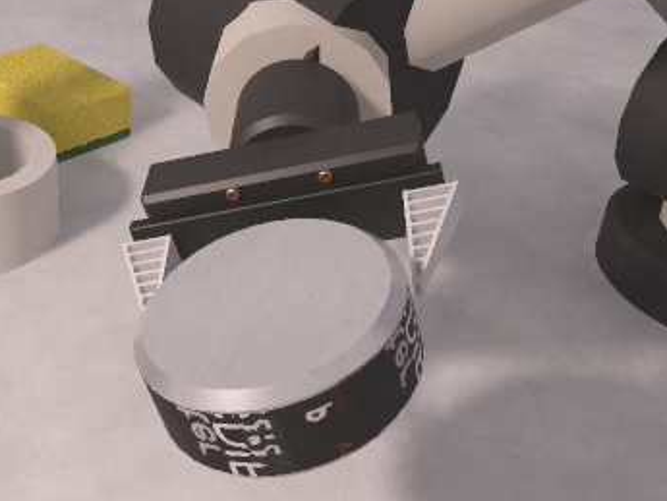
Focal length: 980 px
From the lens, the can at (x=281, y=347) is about 27.4 cm away.
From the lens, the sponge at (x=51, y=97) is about 61.4 cm away.
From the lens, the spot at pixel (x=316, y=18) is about 40.4 cm away.
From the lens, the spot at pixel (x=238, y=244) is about 31.9 cm away.
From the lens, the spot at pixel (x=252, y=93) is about 39.2 cm away.
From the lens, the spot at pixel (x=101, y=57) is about 76.8 cm away.
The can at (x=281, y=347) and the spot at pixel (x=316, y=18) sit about 17.9 cm from each other.
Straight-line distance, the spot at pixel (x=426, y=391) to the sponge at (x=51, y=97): 31.0 cm.
